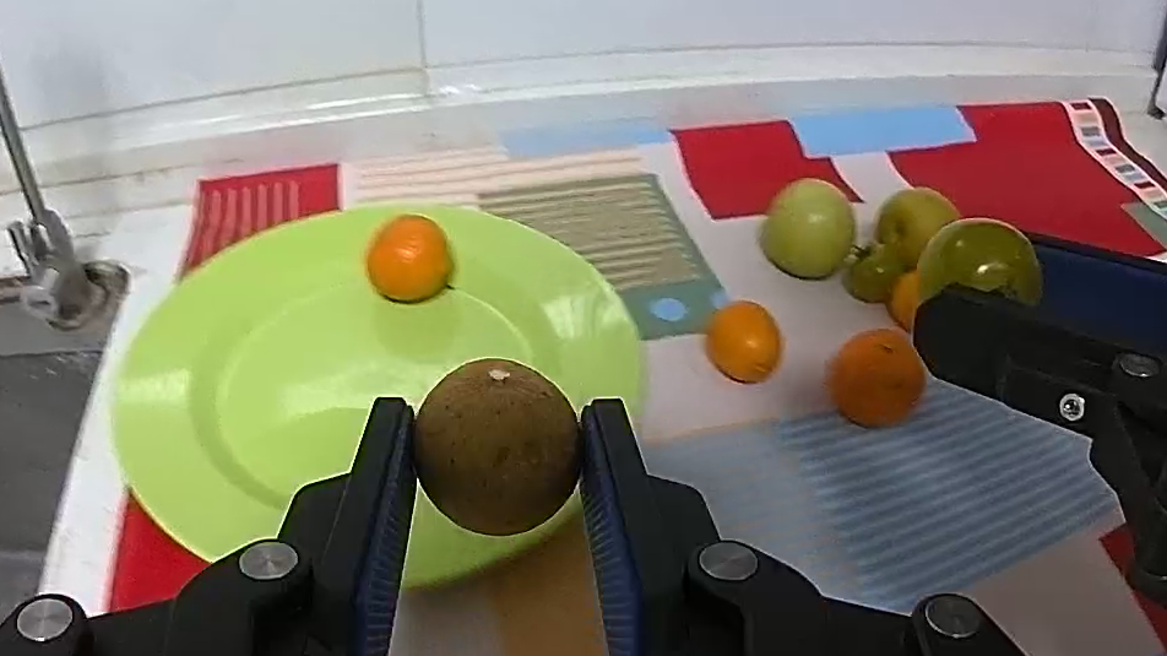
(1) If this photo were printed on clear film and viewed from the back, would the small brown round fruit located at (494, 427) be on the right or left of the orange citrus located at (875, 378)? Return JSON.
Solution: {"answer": "right"}
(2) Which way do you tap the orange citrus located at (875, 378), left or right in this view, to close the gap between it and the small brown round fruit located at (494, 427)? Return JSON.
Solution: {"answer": "left"}
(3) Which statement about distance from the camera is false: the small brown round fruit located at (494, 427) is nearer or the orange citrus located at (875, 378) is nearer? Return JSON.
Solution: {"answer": "the orange citrus is nearer"}
